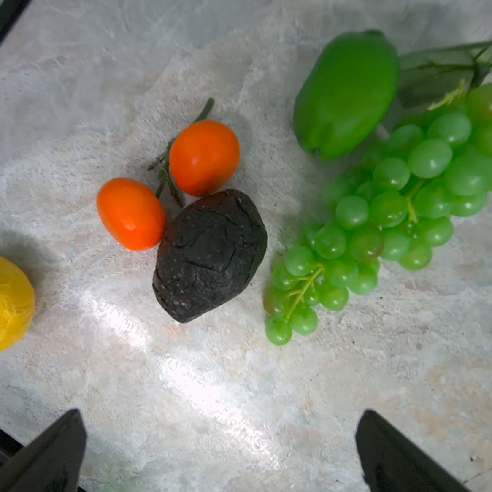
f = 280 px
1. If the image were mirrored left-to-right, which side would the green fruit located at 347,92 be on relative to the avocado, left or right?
left
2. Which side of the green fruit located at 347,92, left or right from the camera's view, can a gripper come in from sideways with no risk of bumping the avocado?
right
